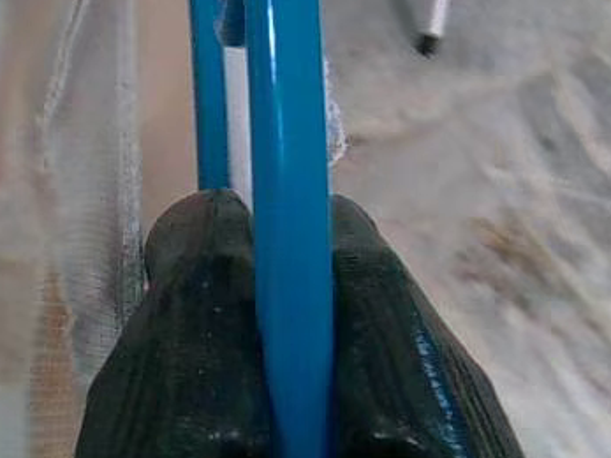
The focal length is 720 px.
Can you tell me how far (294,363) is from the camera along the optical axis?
0.200 ft

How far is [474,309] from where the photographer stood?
41.50 inches

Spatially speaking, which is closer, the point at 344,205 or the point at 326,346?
the point at 326,346

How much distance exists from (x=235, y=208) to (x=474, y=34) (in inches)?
41.59

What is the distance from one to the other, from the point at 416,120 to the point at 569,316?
1.250 ft

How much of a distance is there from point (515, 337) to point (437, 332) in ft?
3.498

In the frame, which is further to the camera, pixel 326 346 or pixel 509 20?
pixel 509 20

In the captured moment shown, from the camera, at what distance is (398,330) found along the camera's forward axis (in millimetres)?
63

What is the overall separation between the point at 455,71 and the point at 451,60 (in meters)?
0.016

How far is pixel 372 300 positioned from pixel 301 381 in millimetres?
11

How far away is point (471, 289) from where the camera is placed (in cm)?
105.4

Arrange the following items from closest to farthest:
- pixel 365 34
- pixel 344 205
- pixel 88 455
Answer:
pixel 88 455 → pixel 344 205 → pixel 365 34

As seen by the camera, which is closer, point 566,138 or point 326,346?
point 326,346

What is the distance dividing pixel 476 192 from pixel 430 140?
10.4 cm

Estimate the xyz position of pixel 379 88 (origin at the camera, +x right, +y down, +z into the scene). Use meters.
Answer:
(0.099, -0.193, 1.001)

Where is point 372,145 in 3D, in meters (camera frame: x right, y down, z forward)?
(0.088, -0.114, 0.994)

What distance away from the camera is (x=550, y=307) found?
3.647 feet

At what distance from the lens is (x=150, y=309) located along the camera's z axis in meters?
0.065

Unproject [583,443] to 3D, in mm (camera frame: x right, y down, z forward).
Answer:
(407, 316, 1129)

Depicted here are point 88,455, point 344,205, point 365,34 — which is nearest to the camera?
point 88,455

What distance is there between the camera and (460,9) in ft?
3.488

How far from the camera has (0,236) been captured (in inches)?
30.60

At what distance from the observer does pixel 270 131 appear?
6.4 centimetres
